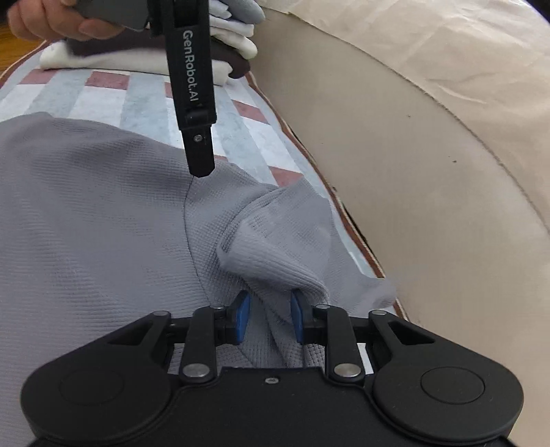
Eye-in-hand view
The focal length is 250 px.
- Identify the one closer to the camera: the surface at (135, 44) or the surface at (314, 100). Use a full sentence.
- Checking the surface at (135, 44) against the surface at (314, 100), the one with less depth is the surface at (135, 44).
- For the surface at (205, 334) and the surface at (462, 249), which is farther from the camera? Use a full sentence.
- Comparing the surface at (205, 334) with the surface at (462, 249), the object at greater depth is the surface at (462, 249).
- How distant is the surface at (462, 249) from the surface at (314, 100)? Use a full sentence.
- The direct distance between the surface at (314, 100) and the surface at (462, 249) works out to 0.355 m.
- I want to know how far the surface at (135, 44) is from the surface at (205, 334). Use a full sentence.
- Between the surface at (135, 44) and the surface at (205, 334), the distance is 0.421 m.
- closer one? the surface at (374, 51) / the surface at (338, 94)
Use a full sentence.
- Of the surface at (374, 51) and the surface at (338, 94), the shallower in depth is the surface at (374, 51).
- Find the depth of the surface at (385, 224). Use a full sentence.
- The camera's distance to the surface at (385, 224) comes out to 0.331 m.
